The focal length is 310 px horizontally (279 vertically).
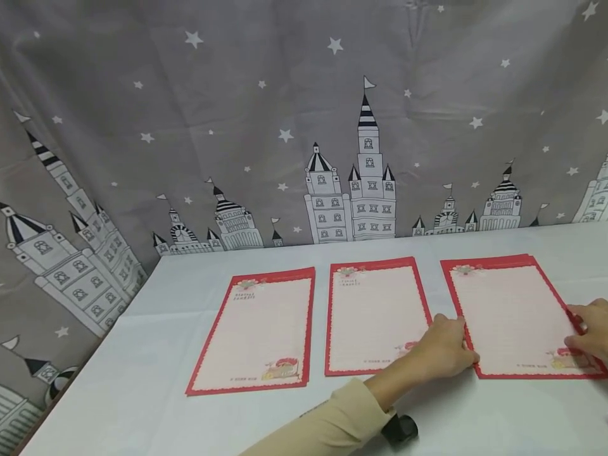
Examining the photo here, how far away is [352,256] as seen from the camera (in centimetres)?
63.2

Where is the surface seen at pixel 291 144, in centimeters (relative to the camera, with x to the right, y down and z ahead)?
(-2.1, -17.4, 58.1)

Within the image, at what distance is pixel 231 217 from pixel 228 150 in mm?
161

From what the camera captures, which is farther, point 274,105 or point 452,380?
point 274,105

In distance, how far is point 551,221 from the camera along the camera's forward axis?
58.8cm

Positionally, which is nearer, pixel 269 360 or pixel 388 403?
pixel 388 403

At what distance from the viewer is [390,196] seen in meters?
0.607

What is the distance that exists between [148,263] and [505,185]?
0.781 m

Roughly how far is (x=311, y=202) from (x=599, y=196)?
60.3 centimetres

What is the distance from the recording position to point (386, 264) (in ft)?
1.943

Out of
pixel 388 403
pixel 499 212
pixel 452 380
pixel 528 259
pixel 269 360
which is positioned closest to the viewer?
pixel 388 403

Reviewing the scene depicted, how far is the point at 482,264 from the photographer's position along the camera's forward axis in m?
0.544

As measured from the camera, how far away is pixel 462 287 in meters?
0.511

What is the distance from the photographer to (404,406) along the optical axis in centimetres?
38.6

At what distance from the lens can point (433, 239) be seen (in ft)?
2.078

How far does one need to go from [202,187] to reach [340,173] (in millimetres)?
271

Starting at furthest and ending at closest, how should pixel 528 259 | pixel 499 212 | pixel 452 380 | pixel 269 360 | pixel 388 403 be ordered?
pixel 499 212, pixel 528 259, pixel 269 360, pixel 452 380, pixel 388 403

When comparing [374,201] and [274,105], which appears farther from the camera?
[374,201]

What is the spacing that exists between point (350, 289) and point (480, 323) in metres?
0.226

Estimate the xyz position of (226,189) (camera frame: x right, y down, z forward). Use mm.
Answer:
(-151, -84, 641)

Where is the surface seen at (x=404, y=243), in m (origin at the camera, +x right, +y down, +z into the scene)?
(0.218, 0.037, 0.643)

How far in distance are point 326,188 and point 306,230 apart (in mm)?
126

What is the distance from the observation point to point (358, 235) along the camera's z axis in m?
0.683
